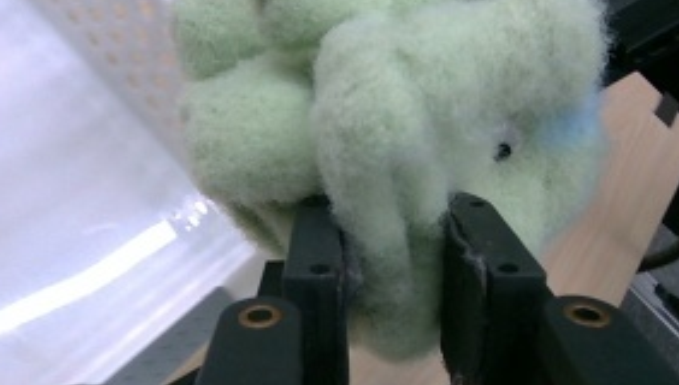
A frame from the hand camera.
Question: Depth estimate for the surface at (37, 138), please.
Answer: About 25.0 centimeters from the camera.

Question: Can you tell how much farther the camera is from the surface at (18, 32) than from the tiny dark bead at (502, 150)?
Answer: The surface at (18, 32) is farther by 17.1 centimeters.

Question: Where along the depth axis is the surface at (75, 56), counting from the camera?
Answer: That's 27.6 centimeters.

Question: Depth ordering question: the surface at (355, 123) in front of the surface at (641, 3) relative to the camera?
Answer: yep

Question: Estimate the distance from the camera to the surface at (540, 203).
Answer: That's 10.6 centimeters.

Question: How far off is the surface at (186, 34) from whoever took this picture?
Answer: 10.3 centimeters.

